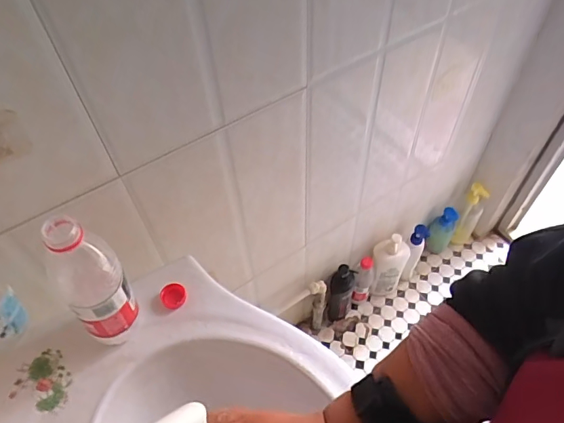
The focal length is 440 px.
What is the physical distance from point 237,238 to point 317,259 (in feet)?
1.114

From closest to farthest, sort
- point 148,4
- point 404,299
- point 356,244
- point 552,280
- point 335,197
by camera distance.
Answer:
1. point 552,280
2. point 148,4
3. point 335,197
4. point 356,244
5. point 404,299

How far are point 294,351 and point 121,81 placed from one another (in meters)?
0.377

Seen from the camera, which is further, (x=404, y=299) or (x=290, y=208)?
(x=404, y=299)

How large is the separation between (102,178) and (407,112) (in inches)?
25.73

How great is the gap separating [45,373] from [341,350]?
96.3 cm

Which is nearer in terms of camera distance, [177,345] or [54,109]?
[54,109]

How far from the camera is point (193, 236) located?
75.5 cm

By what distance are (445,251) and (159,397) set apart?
1.205m

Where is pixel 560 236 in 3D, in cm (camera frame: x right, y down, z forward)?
(20.0, 1.8, 31.8)

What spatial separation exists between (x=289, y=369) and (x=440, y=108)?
0.715 m

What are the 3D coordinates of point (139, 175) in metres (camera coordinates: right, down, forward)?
(-0.190, -0.048, 0.591)

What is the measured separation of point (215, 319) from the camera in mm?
568

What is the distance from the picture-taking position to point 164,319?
564 mm

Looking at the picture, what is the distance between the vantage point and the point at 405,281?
1428 millimetres

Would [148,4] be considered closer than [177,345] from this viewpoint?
Yes

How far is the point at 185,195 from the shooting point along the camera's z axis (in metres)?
0.668

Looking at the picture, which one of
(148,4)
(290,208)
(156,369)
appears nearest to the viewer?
(148,4)

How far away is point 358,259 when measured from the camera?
1.247 meters

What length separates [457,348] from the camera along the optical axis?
346 millimetres

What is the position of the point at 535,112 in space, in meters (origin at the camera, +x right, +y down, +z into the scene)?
(0.609, -0.239, 1.065)

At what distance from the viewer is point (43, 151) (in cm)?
48.9

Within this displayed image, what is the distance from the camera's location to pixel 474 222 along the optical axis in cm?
143.0
